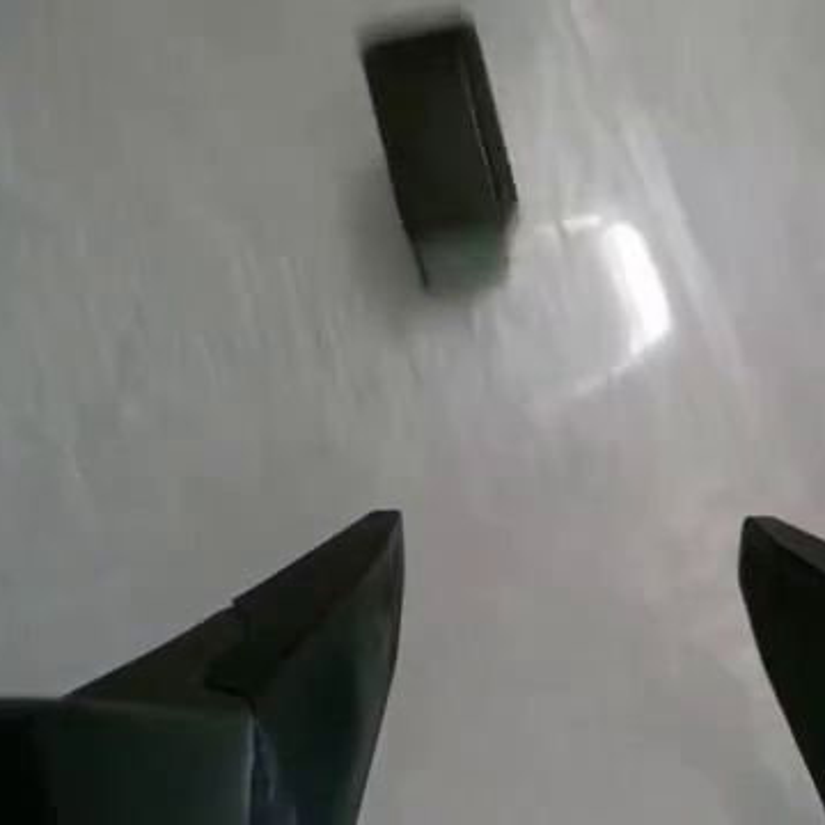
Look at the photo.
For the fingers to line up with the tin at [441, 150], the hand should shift 29 mm to the left.
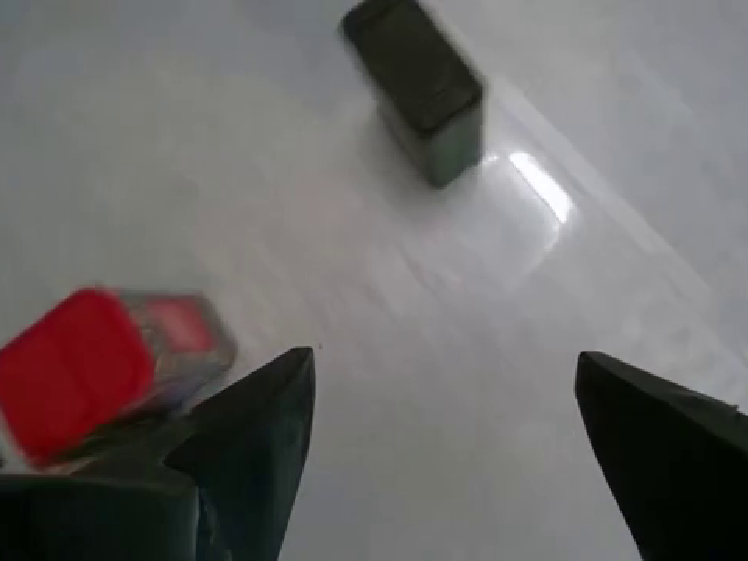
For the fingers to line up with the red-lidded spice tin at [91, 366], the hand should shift 127 mm to the left.
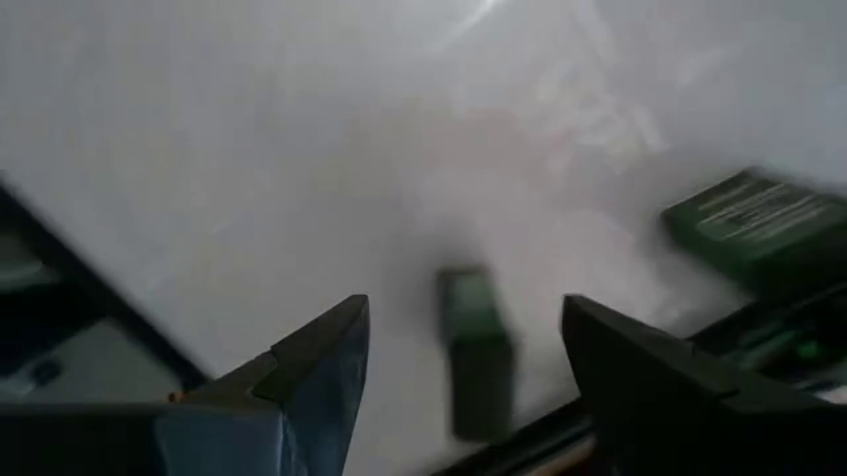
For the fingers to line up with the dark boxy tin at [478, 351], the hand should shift 11 mm to the right.
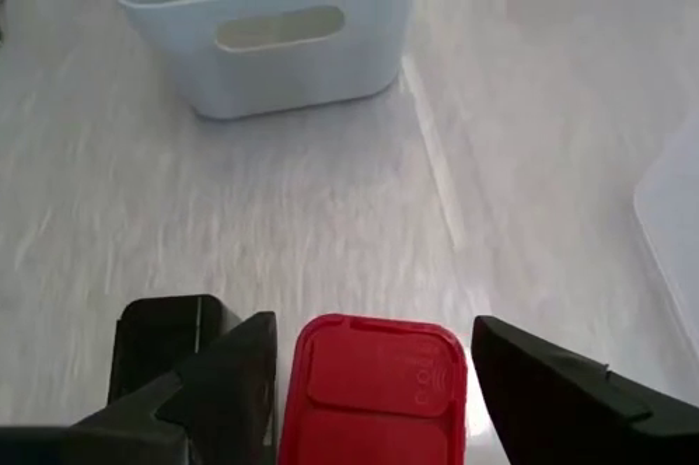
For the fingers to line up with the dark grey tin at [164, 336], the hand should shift 60 mm to the left.
